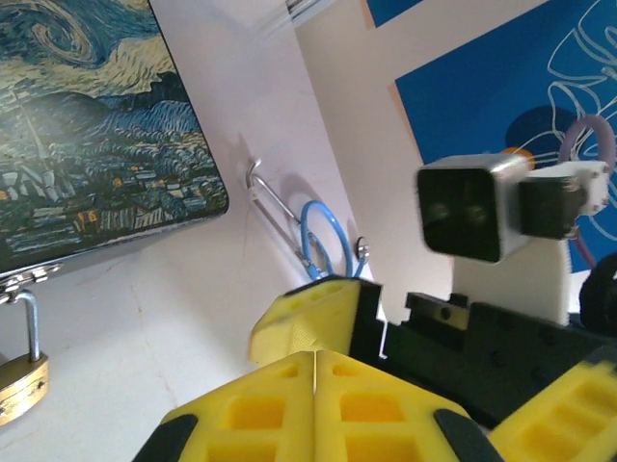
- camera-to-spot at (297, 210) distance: 49.5 cm
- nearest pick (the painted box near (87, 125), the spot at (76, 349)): the painted box near (87, 125)
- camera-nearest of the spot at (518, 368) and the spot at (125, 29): the spot at (518, 368)
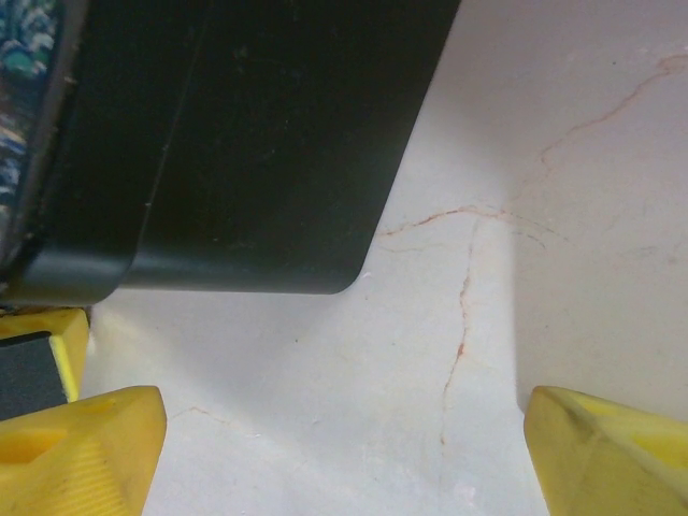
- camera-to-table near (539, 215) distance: 9.7 cm
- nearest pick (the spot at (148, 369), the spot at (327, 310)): the spot at (327, 310)
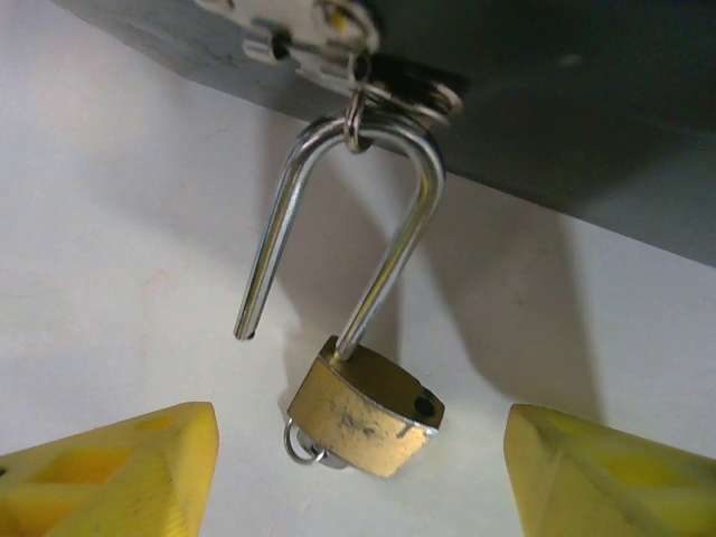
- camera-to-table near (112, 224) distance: 16.8 cm
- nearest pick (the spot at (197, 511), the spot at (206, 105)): the spot at (197, 511)
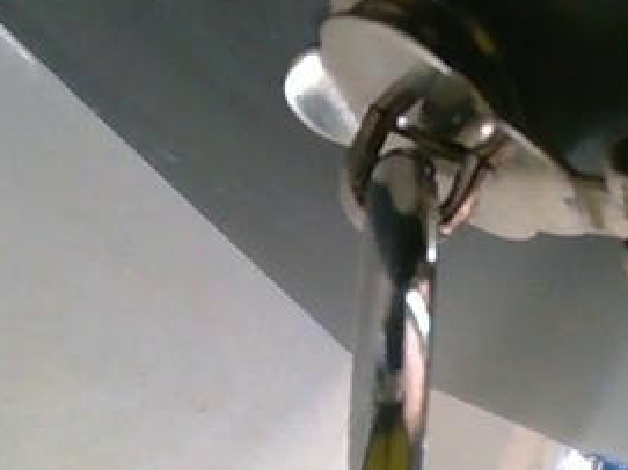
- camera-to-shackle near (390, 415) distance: 6.2 cm
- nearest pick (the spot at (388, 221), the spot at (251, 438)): the spot at (388, 221)
